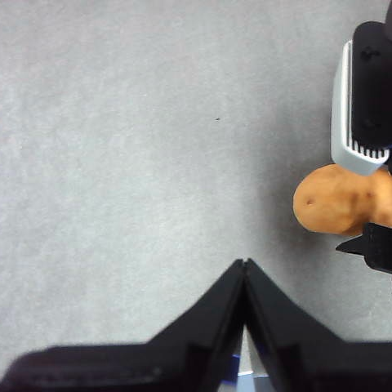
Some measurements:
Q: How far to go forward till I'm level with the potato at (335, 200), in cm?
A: Looks like 16.3 centimeters.
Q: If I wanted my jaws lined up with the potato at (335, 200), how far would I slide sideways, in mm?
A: It's 70 millimeters to the right.
